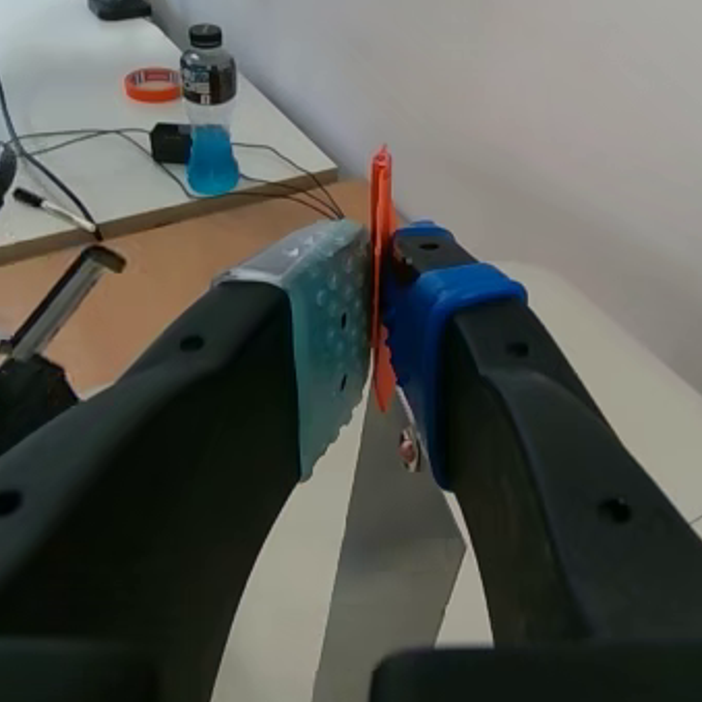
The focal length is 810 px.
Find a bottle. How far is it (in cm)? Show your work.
Pixel: (208, 73)
Endpoints: (207, 25), (211, 195)
Apparent size = √((211 - 207)² + (195 - 25)²) = 170 px
Actual size ≈ 22.8 cm
Distance = focal length × actual size / apparent size = 810 × 22.8 / 170 = 108.6 cm
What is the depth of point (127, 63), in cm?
139.3
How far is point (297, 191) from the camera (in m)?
1.149
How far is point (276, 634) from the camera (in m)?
0.409
